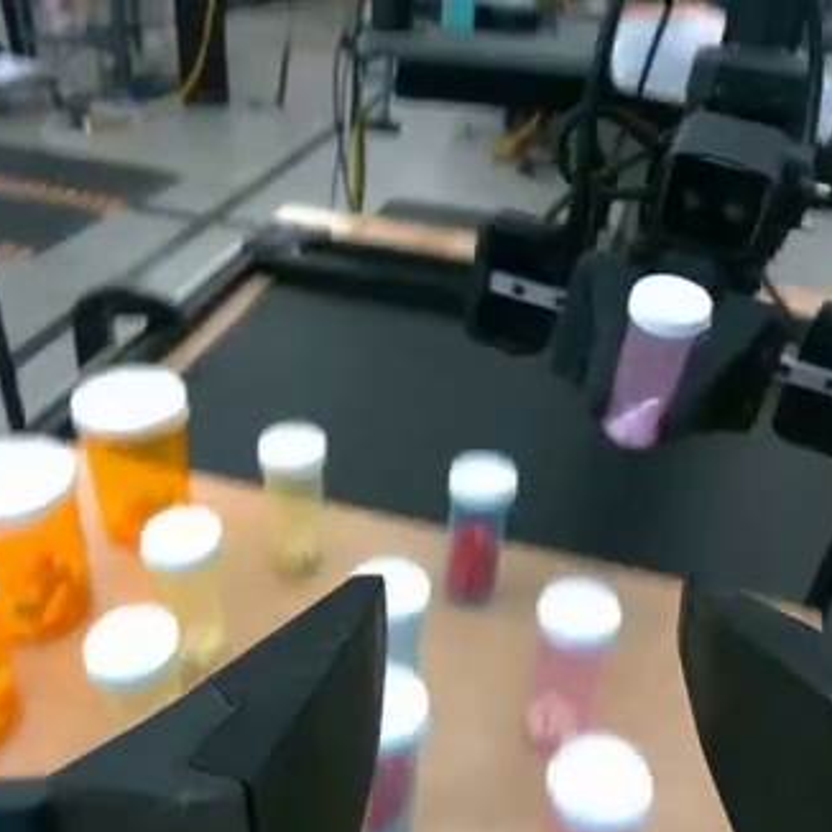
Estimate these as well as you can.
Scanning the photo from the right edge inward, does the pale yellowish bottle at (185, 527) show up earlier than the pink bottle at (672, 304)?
no

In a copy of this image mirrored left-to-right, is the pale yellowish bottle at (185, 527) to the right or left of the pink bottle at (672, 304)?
right

